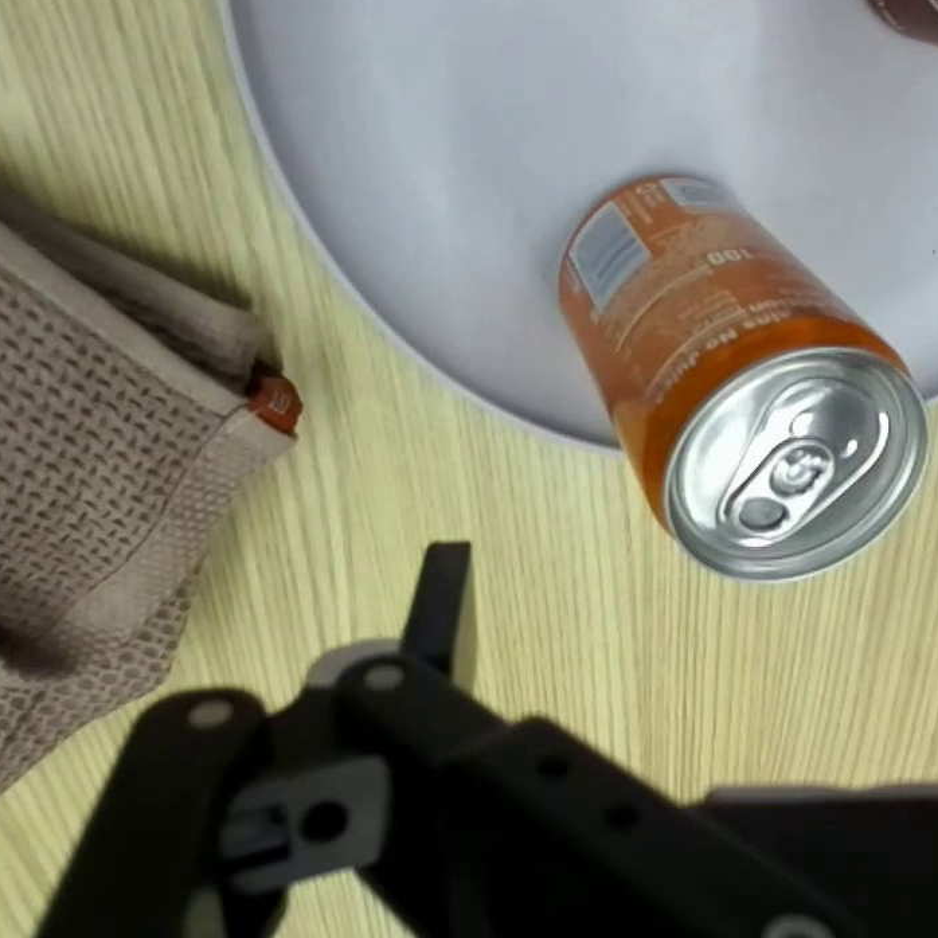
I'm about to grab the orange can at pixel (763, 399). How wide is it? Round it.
Around 5 cm across.
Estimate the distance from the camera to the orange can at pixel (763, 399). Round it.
Close to 18 cm.
